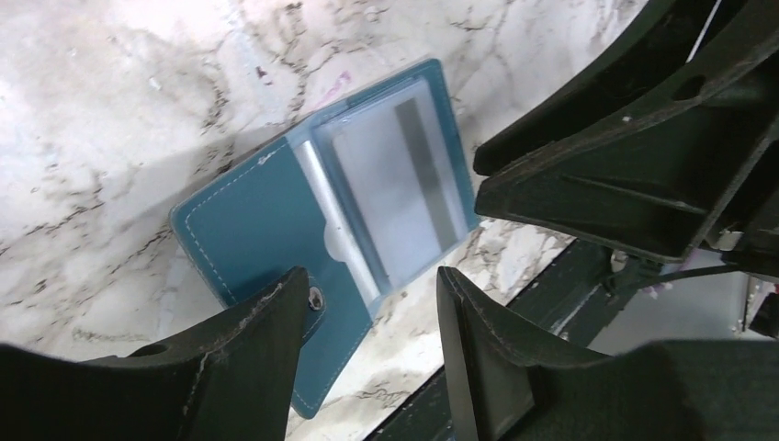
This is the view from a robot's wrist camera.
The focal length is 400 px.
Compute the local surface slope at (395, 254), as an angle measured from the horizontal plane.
About 2 degrees.
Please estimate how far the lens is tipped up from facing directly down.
About 37 degrees.
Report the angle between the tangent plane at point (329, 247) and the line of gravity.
About 71 degrees.
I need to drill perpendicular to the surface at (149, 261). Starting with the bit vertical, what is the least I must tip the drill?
About 0 degrees.
